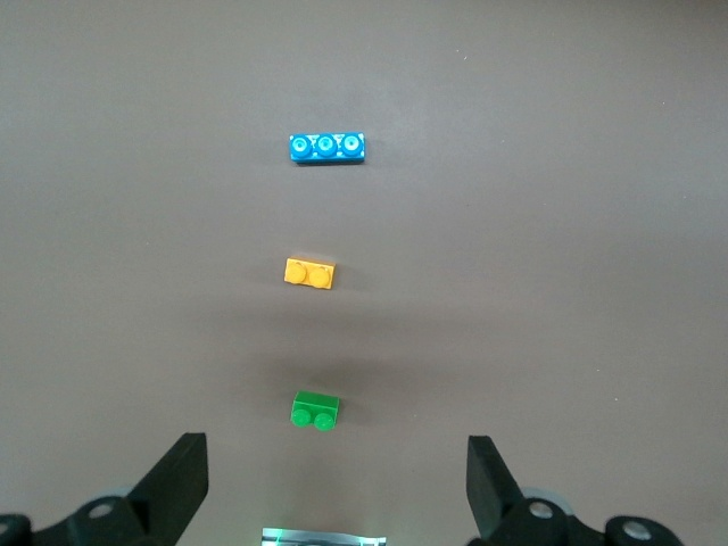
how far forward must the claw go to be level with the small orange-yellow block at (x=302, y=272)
415 millimetres
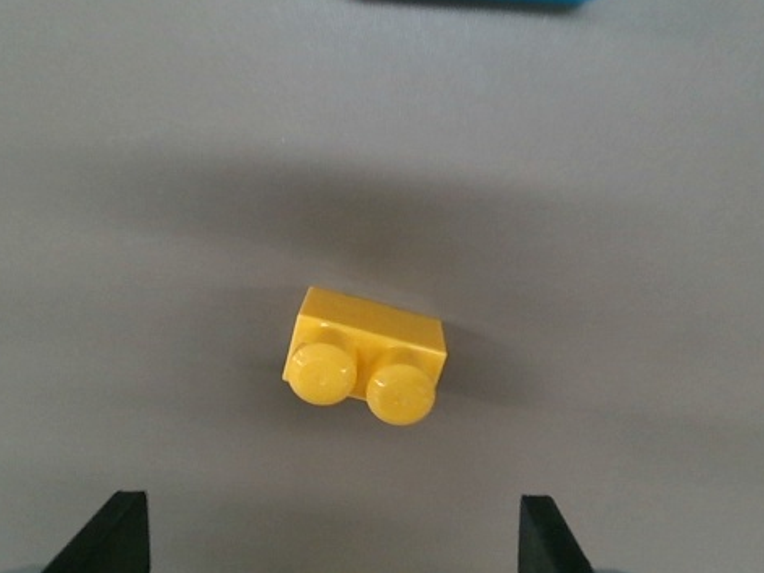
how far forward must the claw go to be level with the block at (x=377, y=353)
95 millimetres
